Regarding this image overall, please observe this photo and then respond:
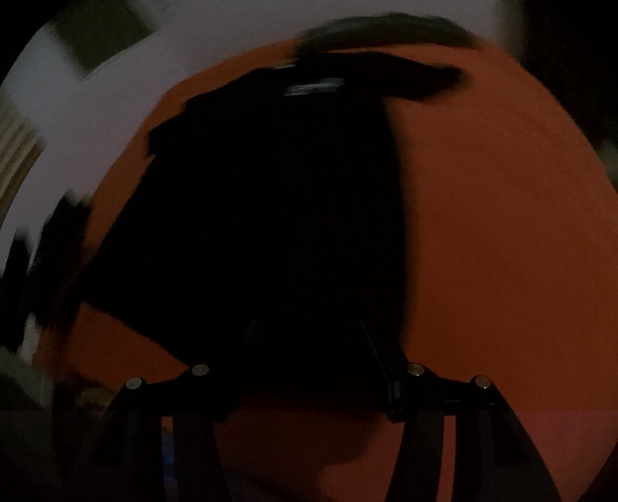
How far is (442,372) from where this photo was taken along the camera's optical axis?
0.132 meters

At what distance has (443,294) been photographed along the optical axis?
156mm

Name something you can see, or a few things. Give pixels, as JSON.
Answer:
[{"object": "green cloth", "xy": [386, 28]}]

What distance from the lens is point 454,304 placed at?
0.150 meters

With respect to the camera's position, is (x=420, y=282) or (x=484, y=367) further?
(x=420, y=282)

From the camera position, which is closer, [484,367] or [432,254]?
[484,367]

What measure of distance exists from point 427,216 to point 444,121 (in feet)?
0.549

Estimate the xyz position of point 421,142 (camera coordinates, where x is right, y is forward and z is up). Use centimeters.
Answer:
(13.3, 23.0, 13.7)

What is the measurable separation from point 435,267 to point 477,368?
86 mm

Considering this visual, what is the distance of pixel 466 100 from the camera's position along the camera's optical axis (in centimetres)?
24.2

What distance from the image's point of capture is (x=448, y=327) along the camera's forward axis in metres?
0.144

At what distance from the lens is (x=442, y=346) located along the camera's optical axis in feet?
0.458

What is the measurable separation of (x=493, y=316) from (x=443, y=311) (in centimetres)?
4.3

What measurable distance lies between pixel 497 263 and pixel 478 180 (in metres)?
0.094

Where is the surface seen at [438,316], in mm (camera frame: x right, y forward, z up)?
(96, 151, -42)

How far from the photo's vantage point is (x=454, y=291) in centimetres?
15.4

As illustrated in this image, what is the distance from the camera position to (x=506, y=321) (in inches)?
4.96
